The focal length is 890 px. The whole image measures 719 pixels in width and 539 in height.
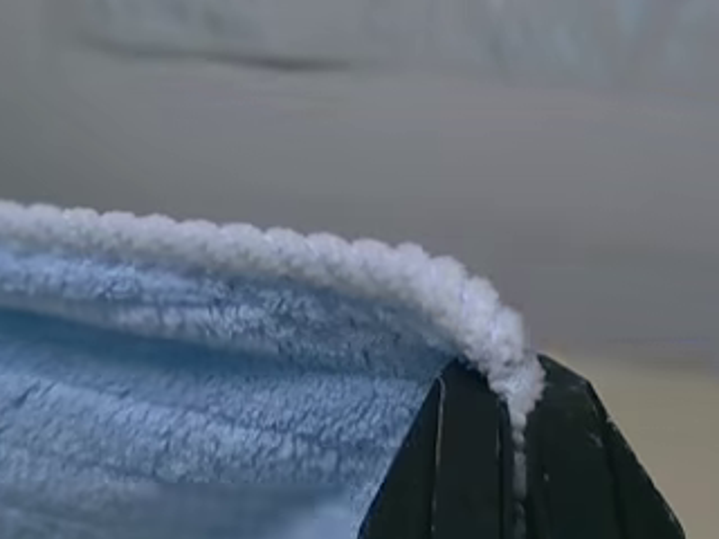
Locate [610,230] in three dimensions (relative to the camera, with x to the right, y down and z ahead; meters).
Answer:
(0.308, -0.048, 1.074)

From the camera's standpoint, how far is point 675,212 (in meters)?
1.041

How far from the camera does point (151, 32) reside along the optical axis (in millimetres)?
1217

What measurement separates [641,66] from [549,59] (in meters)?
0.107

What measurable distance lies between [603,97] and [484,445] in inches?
39.37

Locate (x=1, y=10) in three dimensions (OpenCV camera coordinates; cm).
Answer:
(-50.6, -36.6, 129.0)

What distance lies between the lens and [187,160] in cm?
125.0

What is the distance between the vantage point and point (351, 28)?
3.685 feet

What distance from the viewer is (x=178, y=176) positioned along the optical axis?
49.66 inches

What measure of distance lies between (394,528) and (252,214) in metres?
1.160

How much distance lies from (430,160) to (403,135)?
0.153 ft

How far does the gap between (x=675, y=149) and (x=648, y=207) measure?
7.5 centimetres

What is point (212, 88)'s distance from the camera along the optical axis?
120.9 centimetres

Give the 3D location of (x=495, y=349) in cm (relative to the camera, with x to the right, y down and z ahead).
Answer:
(1.8, 1.1, 11.8)

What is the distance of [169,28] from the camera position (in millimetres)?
1207

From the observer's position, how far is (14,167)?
1358mm

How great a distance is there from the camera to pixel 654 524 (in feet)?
0.290
